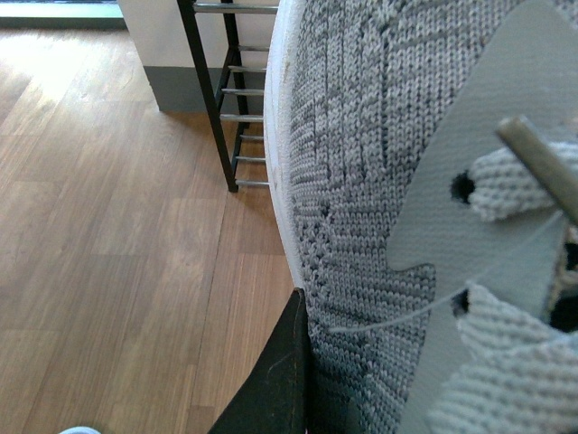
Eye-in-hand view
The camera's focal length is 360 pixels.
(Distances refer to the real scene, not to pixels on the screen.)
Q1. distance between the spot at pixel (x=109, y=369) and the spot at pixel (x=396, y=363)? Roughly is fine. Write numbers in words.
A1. Fifty-nine centimetres

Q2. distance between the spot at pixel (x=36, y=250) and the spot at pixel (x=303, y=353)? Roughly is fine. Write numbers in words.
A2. Seventy-four centimetres

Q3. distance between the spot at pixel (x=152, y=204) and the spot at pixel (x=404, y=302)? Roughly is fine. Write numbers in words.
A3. Seventy centimetres

